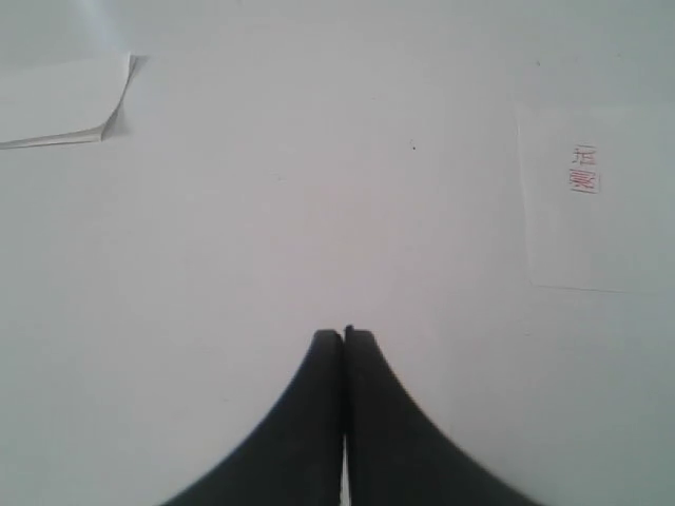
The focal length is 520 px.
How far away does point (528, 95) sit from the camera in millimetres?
350

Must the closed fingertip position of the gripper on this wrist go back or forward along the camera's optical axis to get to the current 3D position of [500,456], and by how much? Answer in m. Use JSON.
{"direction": "forward", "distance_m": 0.084}

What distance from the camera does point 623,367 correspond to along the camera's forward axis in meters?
0.222

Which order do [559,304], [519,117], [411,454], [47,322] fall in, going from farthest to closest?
[519,117]
[47,322]
[559,304]
[411,454]

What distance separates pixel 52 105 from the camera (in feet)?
1.298

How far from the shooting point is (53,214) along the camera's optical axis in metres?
0.320

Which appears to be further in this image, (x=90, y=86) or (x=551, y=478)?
(x=90, y=86)

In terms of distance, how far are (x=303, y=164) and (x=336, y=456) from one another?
26.5cm

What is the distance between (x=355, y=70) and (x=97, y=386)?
0.274m

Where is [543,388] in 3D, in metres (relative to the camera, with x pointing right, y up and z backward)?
(0.087, -0.067, -0.220)

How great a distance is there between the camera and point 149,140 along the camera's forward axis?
359mm

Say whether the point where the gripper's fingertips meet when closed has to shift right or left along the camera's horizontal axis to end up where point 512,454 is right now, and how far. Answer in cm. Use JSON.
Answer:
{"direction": "right", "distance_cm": 6.7}

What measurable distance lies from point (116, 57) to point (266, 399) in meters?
0.338

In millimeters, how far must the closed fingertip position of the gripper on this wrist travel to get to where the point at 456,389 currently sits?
120

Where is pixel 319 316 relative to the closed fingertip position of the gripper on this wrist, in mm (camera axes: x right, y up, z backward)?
(-10, -11, -133)

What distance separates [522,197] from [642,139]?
0.088 meters

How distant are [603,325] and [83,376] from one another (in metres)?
0.240

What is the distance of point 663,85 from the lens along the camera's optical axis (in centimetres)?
34.1

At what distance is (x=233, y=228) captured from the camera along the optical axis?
0.297m

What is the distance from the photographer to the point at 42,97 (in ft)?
1.328

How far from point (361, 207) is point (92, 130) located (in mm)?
209

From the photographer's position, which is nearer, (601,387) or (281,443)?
(281,443)

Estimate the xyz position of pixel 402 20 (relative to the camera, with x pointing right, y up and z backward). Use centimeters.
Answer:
(5.5, 17.4, -43.5)

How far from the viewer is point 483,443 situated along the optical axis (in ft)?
0.682

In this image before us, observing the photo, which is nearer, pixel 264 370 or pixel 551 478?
pixel 551 478

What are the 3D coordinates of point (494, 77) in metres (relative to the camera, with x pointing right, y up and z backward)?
(0.112, 0.107, -0.368)

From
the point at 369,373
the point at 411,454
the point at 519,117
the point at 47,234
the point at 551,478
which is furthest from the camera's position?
the point at 519,117
